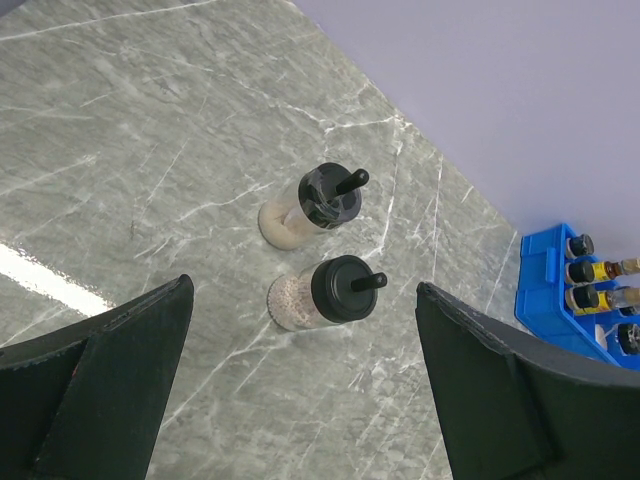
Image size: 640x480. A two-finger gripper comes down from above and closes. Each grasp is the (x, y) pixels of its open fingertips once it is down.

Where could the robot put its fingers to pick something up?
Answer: [[362, 253], [376, 314]]

